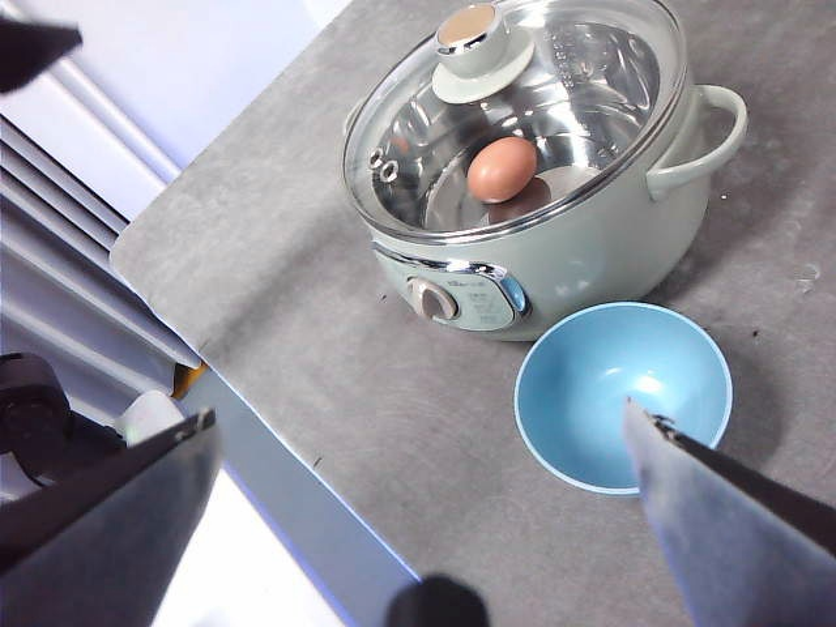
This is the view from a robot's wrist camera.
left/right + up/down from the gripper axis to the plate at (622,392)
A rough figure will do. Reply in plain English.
The alignment correction needed for the plate at (622,392) in the gripper's frame is 0.13 m right and 0.12 m down.
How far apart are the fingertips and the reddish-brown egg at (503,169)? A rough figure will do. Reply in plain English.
The distance separating the reddish-brown egg at (503,169) from the fingertips is 0.34 m.
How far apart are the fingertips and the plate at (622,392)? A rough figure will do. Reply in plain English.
The distance separating the plate at (622,392) from the fingertips is 0.28 m.
